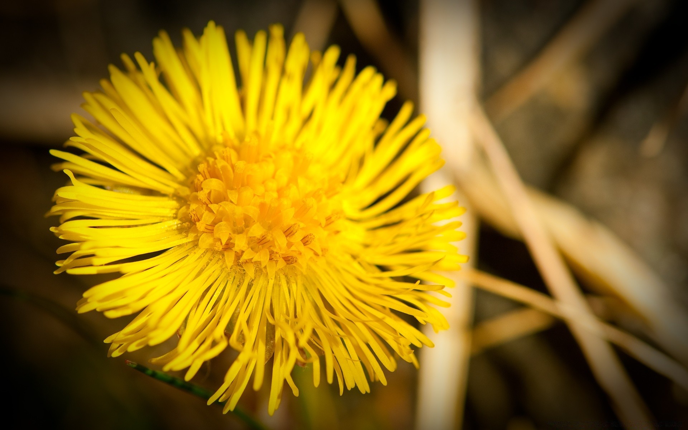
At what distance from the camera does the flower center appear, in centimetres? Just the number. 3.2
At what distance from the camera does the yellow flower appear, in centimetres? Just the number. 3.1
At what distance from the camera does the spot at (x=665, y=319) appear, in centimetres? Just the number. 4.4
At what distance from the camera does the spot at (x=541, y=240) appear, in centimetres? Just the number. 4.5
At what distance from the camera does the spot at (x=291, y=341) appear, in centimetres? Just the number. 2.7
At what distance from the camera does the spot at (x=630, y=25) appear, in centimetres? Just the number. 4.7
